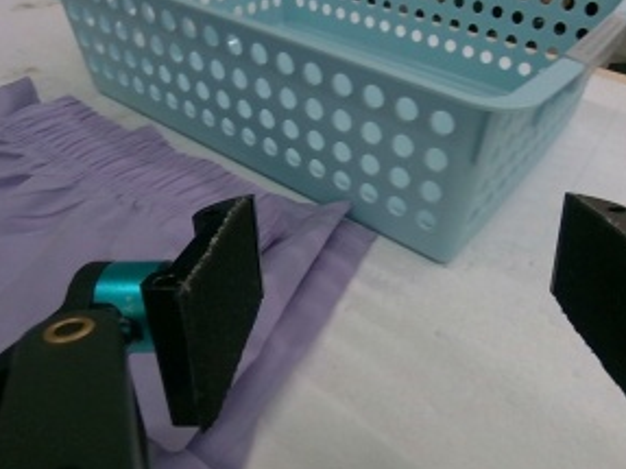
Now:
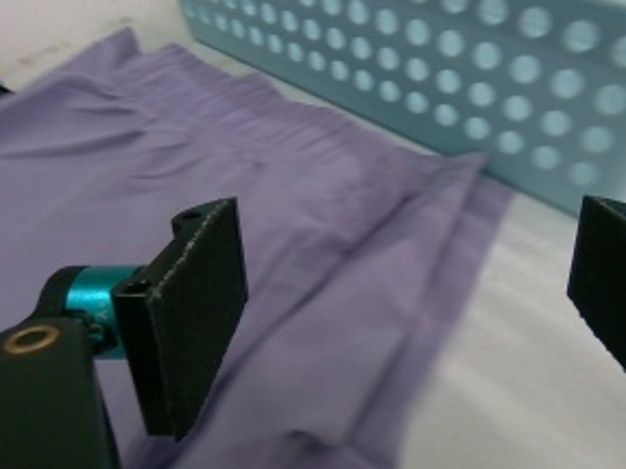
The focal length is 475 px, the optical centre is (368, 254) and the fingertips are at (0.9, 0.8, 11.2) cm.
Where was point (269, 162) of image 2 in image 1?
[146, 205]
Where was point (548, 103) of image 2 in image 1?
[391, 161]
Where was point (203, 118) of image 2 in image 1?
[91, 165]
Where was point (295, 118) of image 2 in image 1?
[177, 168]
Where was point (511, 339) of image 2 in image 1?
[358, 361]
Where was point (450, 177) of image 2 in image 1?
[316, 222]
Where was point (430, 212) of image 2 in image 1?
[293, 251]
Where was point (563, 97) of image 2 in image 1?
[401, 156]
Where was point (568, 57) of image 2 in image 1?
[400, 125]
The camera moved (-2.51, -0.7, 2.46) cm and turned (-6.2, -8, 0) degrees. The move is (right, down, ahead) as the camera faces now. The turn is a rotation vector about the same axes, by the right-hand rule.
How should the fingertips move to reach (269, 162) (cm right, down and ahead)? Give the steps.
Match in image 1: (146, 205)
Lens distortion: small
Without the rotation = (146, 205) rotated by (6.2, 8, 0) degrees = (219, 156)
Shift in x = 219 - 269 = -50 px
Pixels from centre = 219 - 368 = -149 px
Depth = (focal length * move right - pixels from centre * move ahead) / shift = (475 * (-2.51) - (-149) * 2.46) / (-50) = (-1192.25 - (-366.54)) / (-50) = -825.71 / (-50) = 16.5 cm
Right of the camera = (x - centre x) * depth / focal length = (269 - 368) * 16.5 / 475 = -3.4 cm
Down from the camera = (y - centre y) * depth / focal length = (162 - 254) * 16.5 / 475 = -3.2 cm
Offset = (right, down, depth) - fingertips = (-3.4, -3.2, 16.5) - (0.9, 0.8, 11.2) = (-4.3, -4.0, 5.3) cm
If I closed now, would that point be between the fingertips? no
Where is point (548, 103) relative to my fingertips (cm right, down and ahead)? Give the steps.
Match in image 1: (391, 161)
Lens distortion: small
Without the rotation = (391, 161) rotated by (6.2, 8, 0) degrees = (460, 104)
Shift in x = 460 - 548 = -88 px
Pixels from centre = 460 - 368 = 92 px
Depth = (focal length * move right - pixels from centre * move ahead) / shift = (475 * (-2.51) - 92 * 2.46) / (-88) = (-1192.25 - 226.32) / (-88) = -1418.57 / (-88) = 16.1 cm
Right of the camera = (x - centre x) * depth / focal length = (548 - 368) * 16.1 / 475 = 6.1 cm
Down from the camera = (y - centre y) * depth / focal length = (103 - 254) * 16.1 / 475 = -5.1 cm
Offset = (right, down, depth) - fingertips = (6.1, -5.1, 16.1) - (0.9, 0.8, 11.2) = (5.2, -5.9, 4.9) cm
If I closed now, would that point be between the fingertips? no
